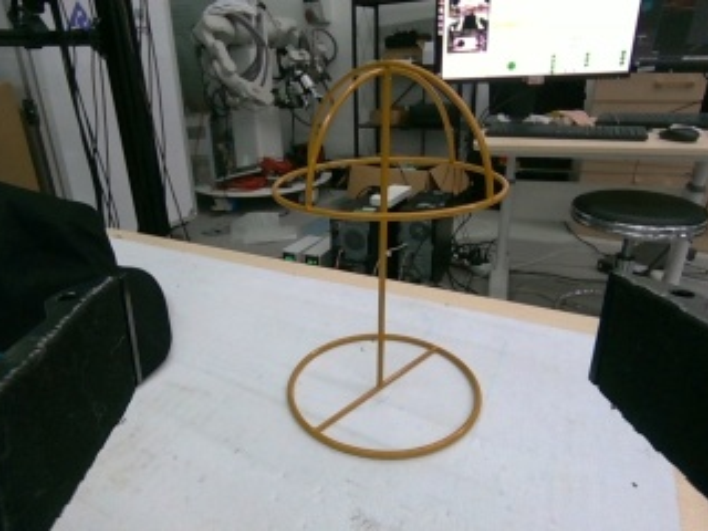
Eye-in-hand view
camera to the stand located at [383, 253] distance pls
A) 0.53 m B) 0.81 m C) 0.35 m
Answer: C) 0.35 m
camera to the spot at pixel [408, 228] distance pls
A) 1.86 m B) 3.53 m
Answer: A) 1.86 m
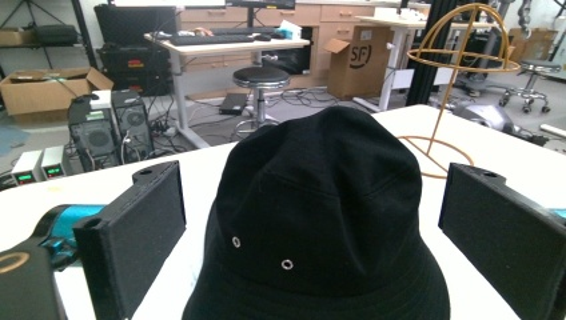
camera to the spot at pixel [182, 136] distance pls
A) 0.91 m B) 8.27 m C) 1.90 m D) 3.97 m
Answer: C) 1.90 m
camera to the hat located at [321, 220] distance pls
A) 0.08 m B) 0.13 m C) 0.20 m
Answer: C) 0.20 m
